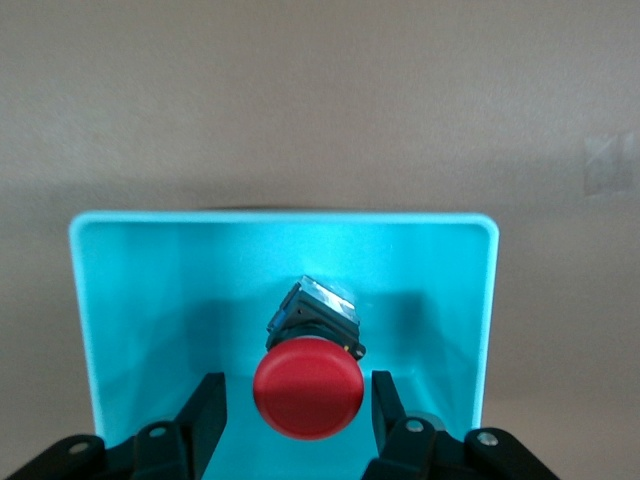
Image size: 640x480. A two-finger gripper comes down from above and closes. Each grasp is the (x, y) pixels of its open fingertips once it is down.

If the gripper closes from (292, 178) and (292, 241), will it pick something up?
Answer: Yes

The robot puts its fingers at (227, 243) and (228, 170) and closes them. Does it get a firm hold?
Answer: Yes

